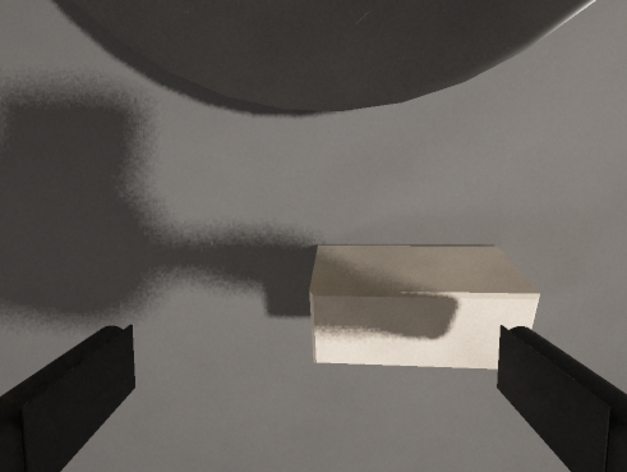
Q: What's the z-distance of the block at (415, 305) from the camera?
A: 11.9 cm.
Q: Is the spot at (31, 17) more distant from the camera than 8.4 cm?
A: Yes.
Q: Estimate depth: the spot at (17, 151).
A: 15.0 cm.
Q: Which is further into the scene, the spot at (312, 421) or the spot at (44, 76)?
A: The spot at (312, 421).
